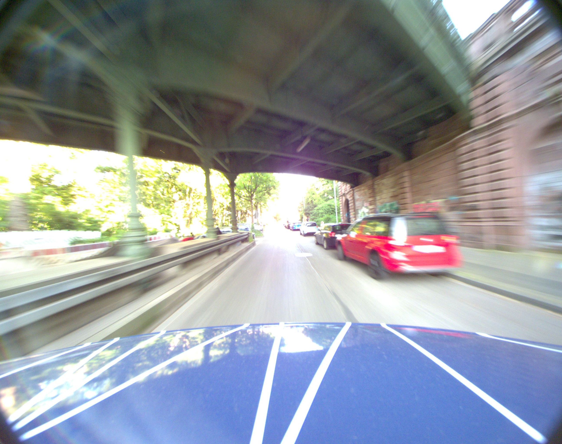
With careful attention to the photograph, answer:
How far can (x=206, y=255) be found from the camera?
6.16 m

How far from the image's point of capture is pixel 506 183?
20.7 feet

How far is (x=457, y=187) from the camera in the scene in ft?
26.7

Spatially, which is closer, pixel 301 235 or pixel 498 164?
pixel 498 164

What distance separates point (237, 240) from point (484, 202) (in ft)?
33.9

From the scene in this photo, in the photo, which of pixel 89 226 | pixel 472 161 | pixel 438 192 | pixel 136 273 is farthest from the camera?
pixel 89 226

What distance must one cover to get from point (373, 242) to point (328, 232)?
505 cm

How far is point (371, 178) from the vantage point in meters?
17.4

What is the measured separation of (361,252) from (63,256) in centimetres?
1159

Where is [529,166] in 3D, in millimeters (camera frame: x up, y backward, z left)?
(1757, -5995, -7519)

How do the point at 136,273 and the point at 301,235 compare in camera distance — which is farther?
the point at 301,235

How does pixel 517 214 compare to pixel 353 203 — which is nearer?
pixel 517 214

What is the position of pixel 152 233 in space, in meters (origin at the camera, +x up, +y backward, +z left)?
(-0.90, -19.33, 12.69)

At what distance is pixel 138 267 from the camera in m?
3.88

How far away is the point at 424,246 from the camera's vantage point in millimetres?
4233

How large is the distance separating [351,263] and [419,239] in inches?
94.0

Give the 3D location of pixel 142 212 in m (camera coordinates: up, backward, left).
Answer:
(1.31, -22.71, 16.03)

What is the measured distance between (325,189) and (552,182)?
44348 millimetres

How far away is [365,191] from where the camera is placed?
666 inches

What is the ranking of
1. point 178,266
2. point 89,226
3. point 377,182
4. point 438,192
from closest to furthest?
1. point 178,266
2. point 438,192
3. point 377,182
4. point 89,226

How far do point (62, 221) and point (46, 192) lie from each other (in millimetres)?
17891

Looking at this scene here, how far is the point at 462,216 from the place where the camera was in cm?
797

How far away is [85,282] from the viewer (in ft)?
8.32
